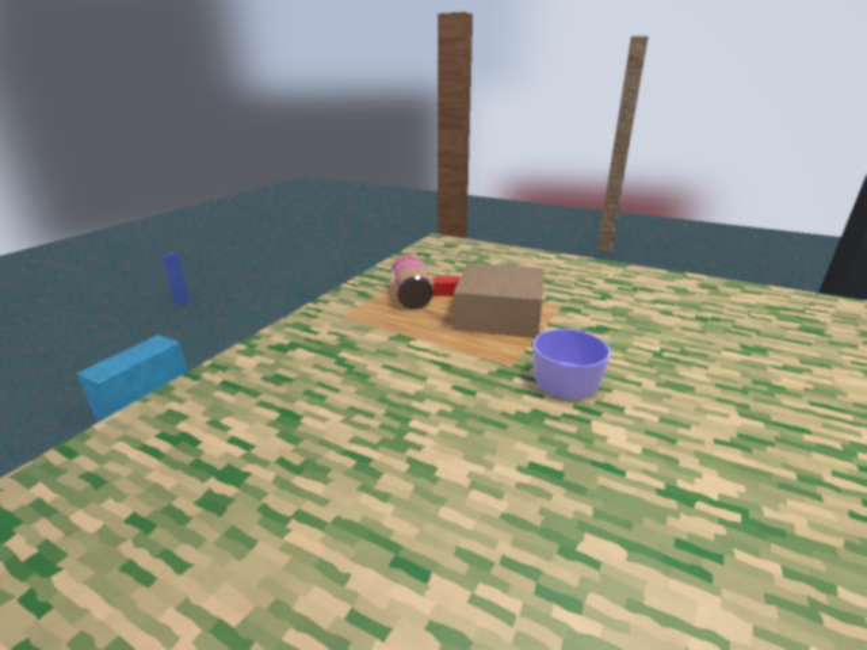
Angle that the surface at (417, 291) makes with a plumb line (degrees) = 0°
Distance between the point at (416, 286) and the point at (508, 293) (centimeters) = 17.4 cm
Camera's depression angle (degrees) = 28°
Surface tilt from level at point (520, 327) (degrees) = 90°
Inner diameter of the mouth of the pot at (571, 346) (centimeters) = 9.7 cm
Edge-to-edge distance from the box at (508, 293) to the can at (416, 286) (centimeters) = 5.1 cm
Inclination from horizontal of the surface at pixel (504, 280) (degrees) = 0°
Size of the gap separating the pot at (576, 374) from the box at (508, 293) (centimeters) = 7.1 cm
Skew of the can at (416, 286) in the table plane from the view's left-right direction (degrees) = 80°
